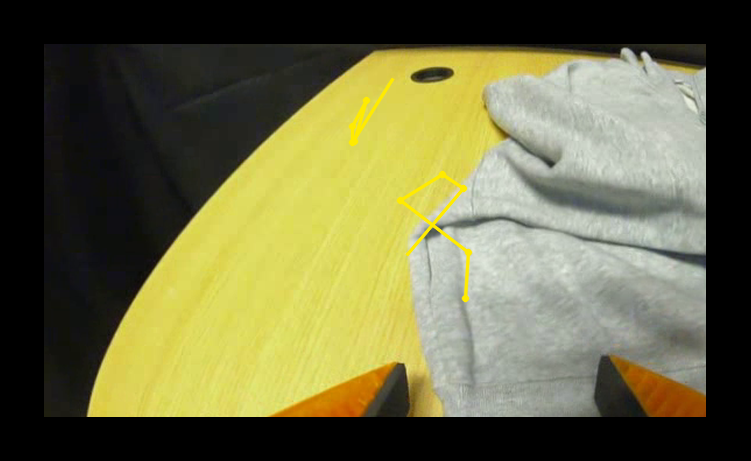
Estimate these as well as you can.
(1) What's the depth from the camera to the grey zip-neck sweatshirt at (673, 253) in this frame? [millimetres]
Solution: Roughly 152 millimetres.
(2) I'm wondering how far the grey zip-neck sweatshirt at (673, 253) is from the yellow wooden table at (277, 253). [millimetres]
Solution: Roughly 245 millimetres.
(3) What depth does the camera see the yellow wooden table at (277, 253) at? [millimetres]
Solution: Roughly 250 millimetres.
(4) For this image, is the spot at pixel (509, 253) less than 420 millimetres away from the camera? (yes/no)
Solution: Yes.
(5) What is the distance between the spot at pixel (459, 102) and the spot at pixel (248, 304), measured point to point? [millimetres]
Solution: Roughly 290 millimetres.
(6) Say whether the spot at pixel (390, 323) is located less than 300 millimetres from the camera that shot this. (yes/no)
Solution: Yes.
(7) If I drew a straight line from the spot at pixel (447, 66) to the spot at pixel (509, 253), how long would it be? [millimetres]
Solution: Roughly 361 millimetres.
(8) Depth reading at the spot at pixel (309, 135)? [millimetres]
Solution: Roughly 370 millimetres.
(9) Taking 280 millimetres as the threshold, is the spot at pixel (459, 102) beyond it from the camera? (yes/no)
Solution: Yes.
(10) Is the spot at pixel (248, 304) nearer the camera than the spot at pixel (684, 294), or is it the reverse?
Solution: The spot at pixel (684, 294).
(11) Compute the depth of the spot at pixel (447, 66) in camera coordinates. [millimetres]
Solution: Roughly 442 millimetres.
